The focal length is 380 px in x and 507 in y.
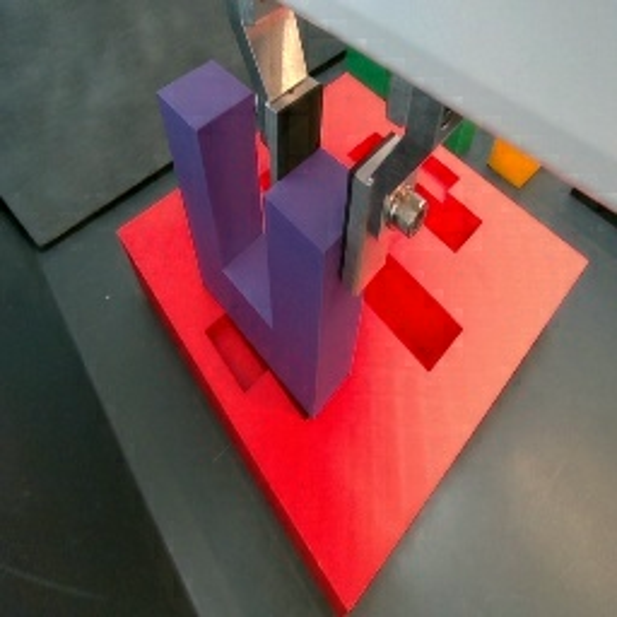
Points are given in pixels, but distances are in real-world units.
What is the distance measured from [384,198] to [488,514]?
189 mm

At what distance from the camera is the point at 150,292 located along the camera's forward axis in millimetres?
256

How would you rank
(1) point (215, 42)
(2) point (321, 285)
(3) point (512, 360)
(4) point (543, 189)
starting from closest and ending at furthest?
(2) point (321, 285), (3) point (512, 360), (4) point (543, 189), (1) point (215, 42)

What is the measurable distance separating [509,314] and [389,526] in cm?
12.6

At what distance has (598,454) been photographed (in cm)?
24.7

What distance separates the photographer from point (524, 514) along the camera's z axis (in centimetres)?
23.1

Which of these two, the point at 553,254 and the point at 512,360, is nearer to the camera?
the point at 512,360

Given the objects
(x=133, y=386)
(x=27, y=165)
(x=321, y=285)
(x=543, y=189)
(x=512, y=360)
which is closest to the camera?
(x=321, y=285)

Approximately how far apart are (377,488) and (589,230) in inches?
11.51

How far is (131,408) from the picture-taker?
263 millimetres

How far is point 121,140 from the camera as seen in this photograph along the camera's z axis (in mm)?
348

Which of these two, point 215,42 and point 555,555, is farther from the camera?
point 215,42

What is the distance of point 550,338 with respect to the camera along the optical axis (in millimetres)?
286

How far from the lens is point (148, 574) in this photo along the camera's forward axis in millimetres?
196

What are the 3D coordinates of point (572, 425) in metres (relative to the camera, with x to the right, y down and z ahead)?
(0.186, 0.059, 0.256)

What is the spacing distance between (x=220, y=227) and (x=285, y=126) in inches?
2.82

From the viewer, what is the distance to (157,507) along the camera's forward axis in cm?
23.4

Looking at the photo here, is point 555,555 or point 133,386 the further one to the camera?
point 133,386

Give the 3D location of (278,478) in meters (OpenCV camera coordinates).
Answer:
(-0.012, 0.063, 0.190)

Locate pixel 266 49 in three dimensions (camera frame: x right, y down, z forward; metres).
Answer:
(-0.012, -0.066, 0.126)

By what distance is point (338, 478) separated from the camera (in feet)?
0.622

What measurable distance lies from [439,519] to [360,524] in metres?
0.078

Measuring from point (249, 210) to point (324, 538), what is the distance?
0.132 meters
